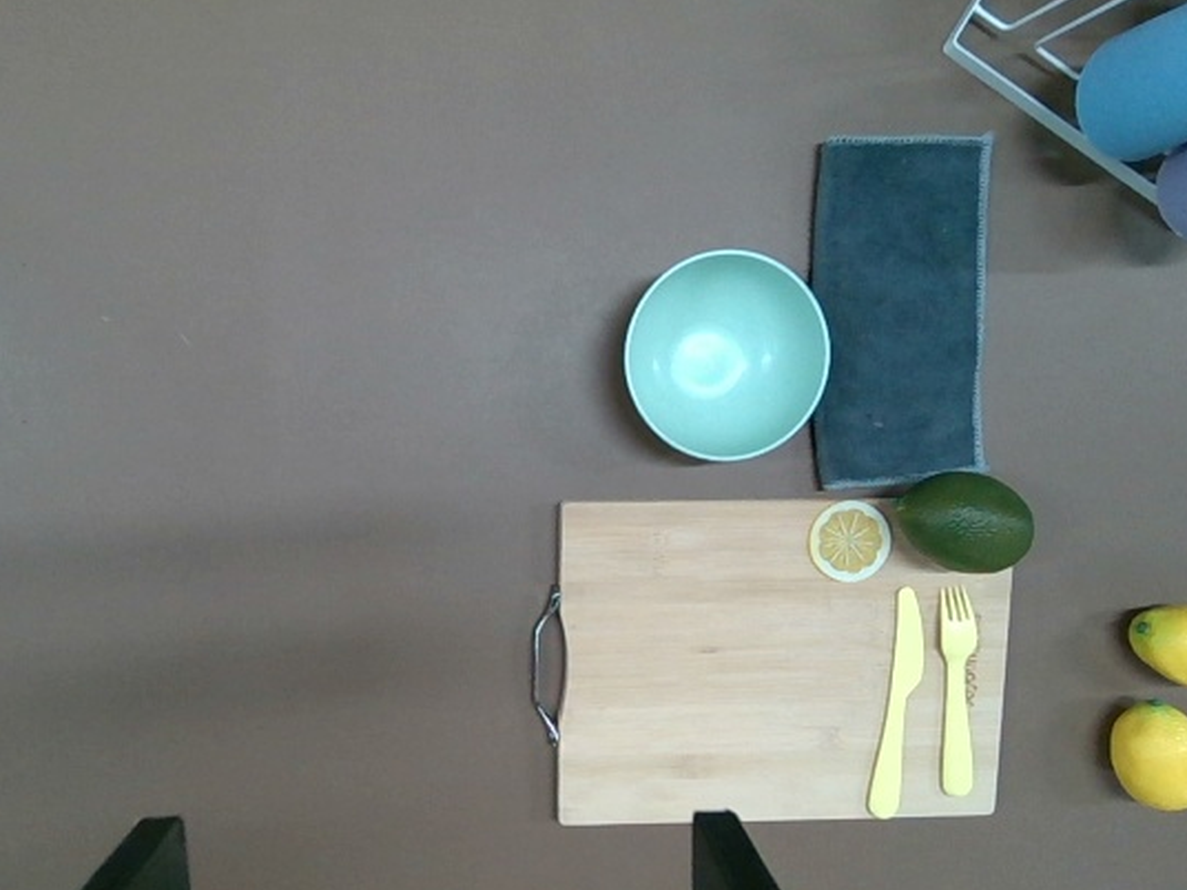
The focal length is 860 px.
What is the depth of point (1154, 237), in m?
0.598
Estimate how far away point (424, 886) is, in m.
0.632
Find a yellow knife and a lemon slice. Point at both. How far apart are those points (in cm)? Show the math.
Yellow knife: pixel (884, 793), depth ≈ 62.9 cm
Lemon slice: pixel (851, 539), depth ≈ 60.5 cm
Offset in the image plane ≈ 19.2 cm
Depth offset = 62.9 − 60.5 = 2.4 cm
Distance = √(offset in the image plane² + depth offset²) = √(19.2² + 2.4²) = 19.3 cm
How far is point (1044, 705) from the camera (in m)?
0.636
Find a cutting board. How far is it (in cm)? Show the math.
Position in the image: (727, 667)
Opposite edges: (564, 662), (1005, 659)
Apparent span = √((1005 − 564)² + (662 − 659)²) = 441 px
Actual span ≈ 32.5 cm
Distance = focal length × actual span ÷ apparent span = 860 × 32.5 ÷ 441 = 63.4 cm
